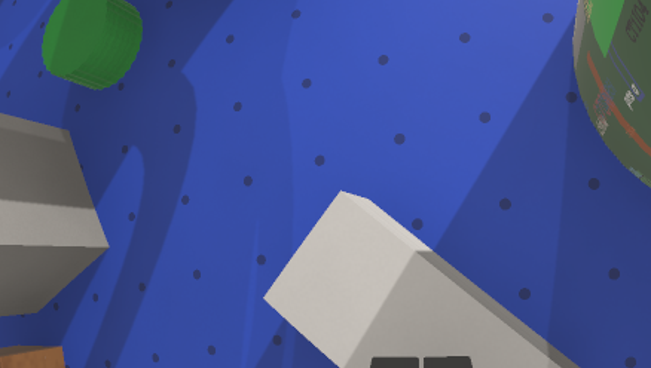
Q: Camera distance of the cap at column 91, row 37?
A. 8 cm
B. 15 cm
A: B.
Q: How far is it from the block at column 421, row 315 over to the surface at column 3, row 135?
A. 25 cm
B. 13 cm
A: B.
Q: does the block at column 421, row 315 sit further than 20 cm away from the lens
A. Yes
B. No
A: B.
